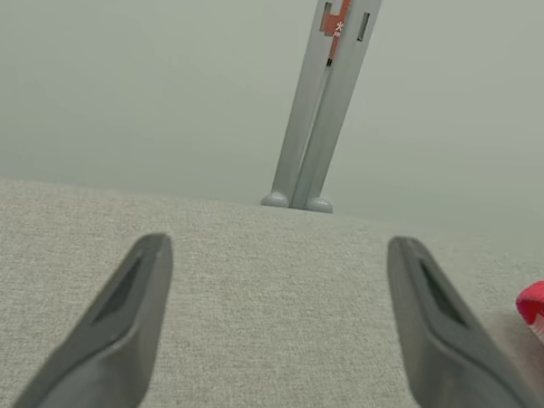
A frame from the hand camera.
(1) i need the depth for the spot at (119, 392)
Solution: I'd say 7.9 centimeters.
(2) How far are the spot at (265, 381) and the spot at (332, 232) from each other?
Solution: Close to 19.2 centimeters.
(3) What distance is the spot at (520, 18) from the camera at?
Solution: The spot at (520, 18) sits about 71.3 centimeters away.
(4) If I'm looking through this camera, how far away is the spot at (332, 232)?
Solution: The camera is 43.8 centimeters from the spot at (332, 232).
